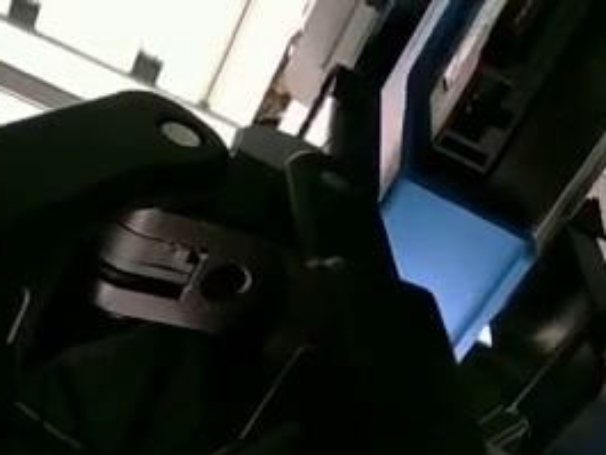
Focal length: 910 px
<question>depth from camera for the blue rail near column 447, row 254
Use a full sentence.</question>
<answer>The blue rail near column 447, row 254 is at a depth of 12.1 centimeters.</answer>
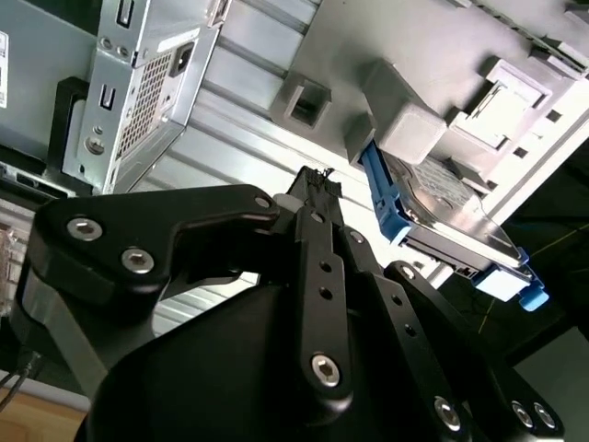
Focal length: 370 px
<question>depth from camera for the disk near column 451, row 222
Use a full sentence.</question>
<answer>The disk near column 451, row 222 is at a depth of 22.5 centimeters.</answer>
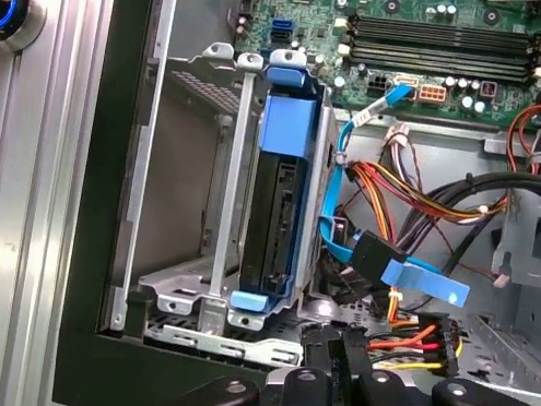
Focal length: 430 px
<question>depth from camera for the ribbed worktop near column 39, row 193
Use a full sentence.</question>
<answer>The ribbed worktop near column 39, row 193 is at a depth of 40.5 centimeters.</answer>
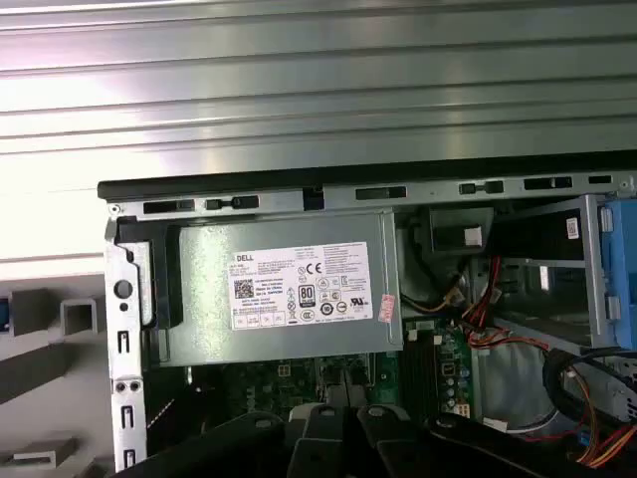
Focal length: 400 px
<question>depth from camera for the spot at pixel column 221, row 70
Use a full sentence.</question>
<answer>The spot at pixel column 221, row 70 is at a depth of 37.3 centimeters.</answer>
